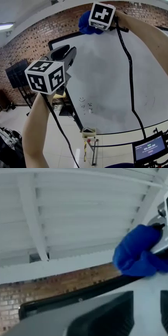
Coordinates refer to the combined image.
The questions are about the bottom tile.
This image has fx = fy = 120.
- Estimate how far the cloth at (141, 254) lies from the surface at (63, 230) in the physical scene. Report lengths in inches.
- 64.1 in.
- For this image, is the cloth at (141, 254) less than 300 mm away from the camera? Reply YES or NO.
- YES.
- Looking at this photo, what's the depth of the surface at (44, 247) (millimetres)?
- 1746 mm.
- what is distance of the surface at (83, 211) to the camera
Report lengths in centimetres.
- 155.3 cm.
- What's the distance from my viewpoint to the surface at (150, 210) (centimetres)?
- 145.8 cm.
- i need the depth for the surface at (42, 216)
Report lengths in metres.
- 1.515 m.
